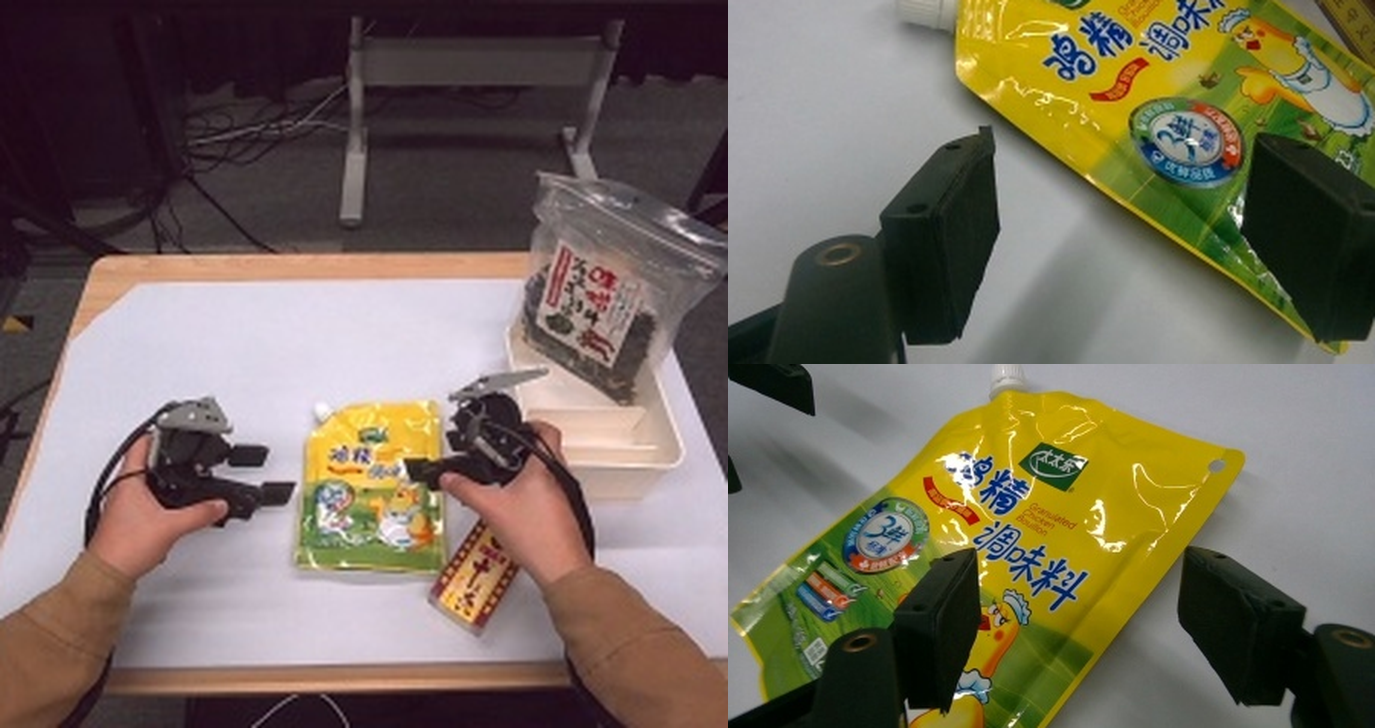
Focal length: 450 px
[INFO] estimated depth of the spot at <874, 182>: 5.8 inches.
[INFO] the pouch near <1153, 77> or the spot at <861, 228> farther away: The pouch near <1153, 77>.
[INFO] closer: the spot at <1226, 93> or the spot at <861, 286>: The spot at <861, 286>.
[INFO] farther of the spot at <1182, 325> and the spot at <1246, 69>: The spot at <1246, 69>.
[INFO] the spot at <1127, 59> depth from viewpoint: 7.1 inches.
